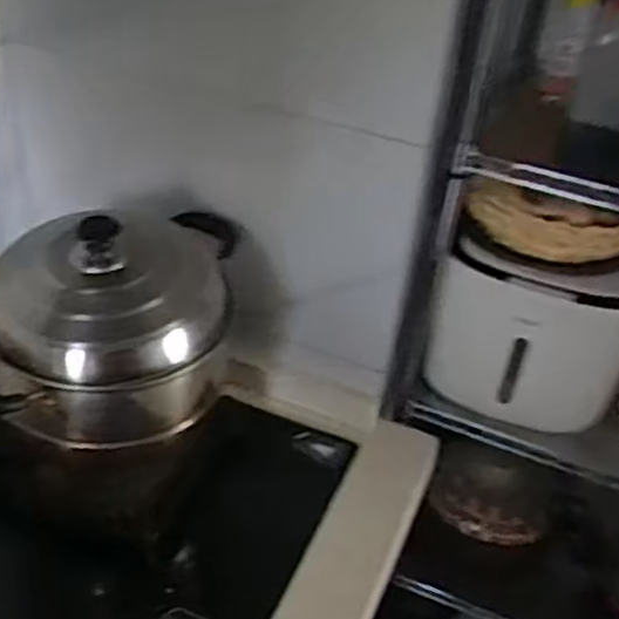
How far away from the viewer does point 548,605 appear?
1384 mm

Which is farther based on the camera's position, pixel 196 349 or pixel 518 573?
pixel 518 573

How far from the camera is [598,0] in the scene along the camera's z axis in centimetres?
90.4

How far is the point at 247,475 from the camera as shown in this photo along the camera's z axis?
1057mm

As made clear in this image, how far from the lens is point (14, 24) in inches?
38.18

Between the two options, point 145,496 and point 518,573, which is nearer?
point 145,496

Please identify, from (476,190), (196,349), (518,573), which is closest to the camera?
(196,349)

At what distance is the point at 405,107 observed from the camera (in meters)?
0.848

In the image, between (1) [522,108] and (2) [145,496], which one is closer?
(2) [145,496]

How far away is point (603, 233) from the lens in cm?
91.8

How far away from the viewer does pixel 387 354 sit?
1.077m

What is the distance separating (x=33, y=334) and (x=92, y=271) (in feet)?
0.276

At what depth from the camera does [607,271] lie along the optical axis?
96.6 centimetres

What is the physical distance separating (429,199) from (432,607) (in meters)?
1.004

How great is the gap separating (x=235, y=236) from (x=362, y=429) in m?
0.307

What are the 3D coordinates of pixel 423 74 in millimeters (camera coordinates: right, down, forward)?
(104, -215, 819)

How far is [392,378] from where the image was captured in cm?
110.9

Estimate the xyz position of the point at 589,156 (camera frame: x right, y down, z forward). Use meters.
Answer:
(0.283, -0.154, 0.905)

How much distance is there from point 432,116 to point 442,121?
1.4 cm

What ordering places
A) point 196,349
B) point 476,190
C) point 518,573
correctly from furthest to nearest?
point 518,573, point 476,190, point 196,349

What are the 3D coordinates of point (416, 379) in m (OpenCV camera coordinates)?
(0.136, 0.091, 1.105)

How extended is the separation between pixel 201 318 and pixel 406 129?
0.275 m

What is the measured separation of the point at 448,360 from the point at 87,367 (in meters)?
0.465
